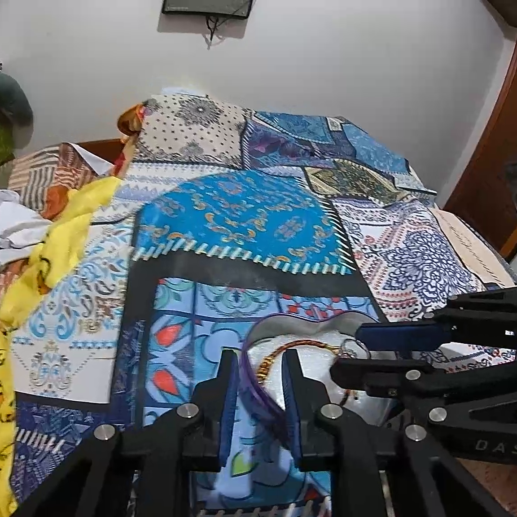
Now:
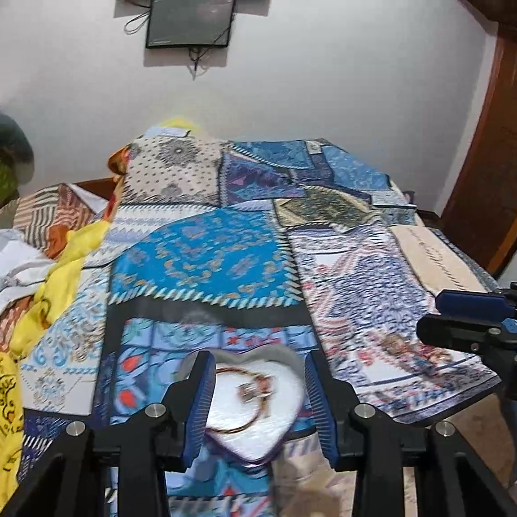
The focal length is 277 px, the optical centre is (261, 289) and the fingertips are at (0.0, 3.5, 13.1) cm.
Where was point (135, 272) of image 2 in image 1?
[166, 224]
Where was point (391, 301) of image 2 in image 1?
[449, 278]
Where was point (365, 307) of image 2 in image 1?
[428, 281]
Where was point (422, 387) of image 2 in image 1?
[489, 365]
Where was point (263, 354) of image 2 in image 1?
[336, 325]
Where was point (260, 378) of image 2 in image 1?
[342, 354]
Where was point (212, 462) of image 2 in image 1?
[285, 459]
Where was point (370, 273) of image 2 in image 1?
[424, 248]
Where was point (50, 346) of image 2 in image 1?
[52, 313]
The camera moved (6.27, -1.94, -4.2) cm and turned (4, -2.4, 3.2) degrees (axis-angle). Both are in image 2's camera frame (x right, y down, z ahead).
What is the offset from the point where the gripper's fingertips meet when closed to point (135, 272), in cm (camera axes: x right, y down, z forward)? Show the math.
Match in image 1: (166, 224)
Lens distortion: too large to triangulate
Depth by eye ~ 28.6 cm
Right of the camera ~ -14.1 cm
Down from the camera ~ -1.9 cm
Offset = (right, down, depth) - fingertips = (-14.1, -1.9, 28.6) - (0.0, 3.5, 13.1) = (-14.1, -5.4, 15.5) cm
Between the fingers? no
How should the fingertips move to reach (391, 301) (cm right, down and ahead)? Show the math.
Match in image 1: (449, 278)
Lens distortion: too large to triangulate
Depth by eye ~ 26.6 cm
Right of the camera ~ 13.6 cm
Down from the camera ~ 1.3 cm
Offset = (right, down, depth) - fingertips = (13.6, 1.3, 26.6) - (0.0, 3.5, 13.1) = (13.6, -2.2, 13.5) cm
Between the fingers? no
